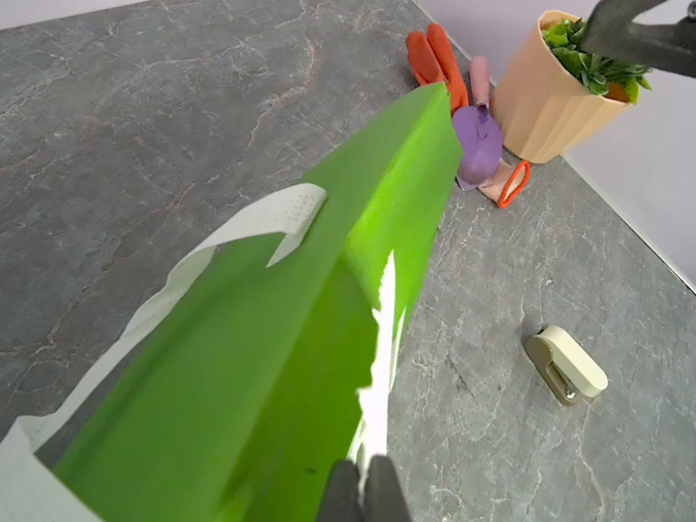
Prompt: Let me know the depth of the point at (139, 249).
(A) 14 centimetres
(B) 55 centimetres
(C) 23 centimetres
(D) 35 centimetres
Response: D

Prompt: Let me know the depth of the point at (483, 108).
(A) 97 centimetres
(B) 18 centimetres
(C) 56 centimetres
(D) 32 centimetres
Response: C

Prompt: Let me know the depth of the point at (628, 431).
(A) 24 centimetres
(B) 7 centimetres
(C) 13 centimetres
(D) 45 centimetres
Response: D

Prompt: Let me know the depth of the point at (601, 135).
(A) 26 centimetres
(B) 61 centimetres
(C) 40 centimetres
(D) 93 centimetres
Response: B

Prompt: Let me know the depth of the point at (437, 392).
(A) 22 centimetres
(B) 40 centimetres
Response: B

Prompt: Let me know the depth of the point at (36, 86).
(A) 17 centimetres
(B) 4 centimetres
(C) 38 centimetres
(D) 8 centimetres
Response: C

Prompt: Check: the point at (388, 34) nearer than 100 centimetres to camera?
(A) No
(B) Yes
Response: B

